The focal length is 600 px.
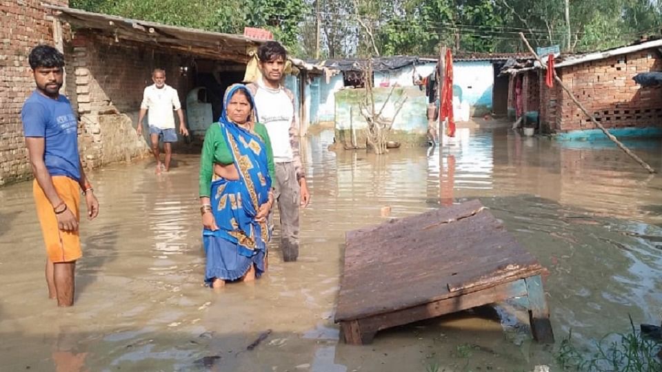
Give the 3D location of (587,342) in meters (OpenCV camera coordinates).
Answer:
(1.37, 0.84, 3.22)

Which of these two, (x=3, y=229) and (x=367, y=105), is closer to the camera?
(x=3, y=229)

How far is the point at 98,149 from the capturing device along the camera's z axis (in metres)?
11.1

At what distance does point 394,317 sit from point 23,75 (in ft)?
27.1

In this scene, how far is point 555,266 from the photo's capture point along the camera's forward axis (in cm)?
465

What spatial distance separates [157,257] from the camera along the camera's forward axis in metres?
5.16

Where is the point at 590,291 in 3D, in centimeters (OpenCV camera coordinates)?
(175, 71, 406)

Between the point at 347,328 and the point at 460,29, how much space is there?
106ft

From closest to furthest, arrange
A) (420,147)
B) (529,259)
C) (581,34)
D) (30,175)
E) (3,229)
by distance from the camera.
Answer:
1. (529,259)
2. (3,229)
3. (30,175)
4. (420,147)
5. (581,34)

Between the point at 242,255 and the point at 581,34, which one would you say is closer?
the point at 242,255

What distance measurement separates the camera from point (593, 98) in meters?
15.9

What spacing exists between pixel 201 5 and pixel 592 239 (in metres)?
15.7

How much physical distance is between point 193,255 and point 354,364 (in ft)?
8.52

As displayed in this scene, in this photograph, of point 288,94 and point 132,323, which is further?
point 288,94

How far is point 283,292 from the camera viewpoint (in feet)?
13.8

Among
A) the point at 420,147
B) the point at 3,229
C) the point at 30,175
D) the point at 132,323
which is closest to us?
the point at 132,323

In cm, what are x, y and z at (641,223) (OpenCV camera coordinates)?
(309, 37, 601)

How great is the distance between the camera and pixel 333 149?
14.5 metres

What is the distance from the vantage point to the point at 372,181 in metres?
9.23

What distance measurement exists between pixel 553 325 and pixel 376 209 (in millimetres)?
3737

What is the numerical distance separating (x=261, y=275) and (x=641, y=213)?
435 cm

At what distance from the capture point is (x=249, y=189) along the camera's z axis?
4223 millimetres

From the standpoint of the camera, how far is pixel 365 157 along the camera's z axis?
12.6 m
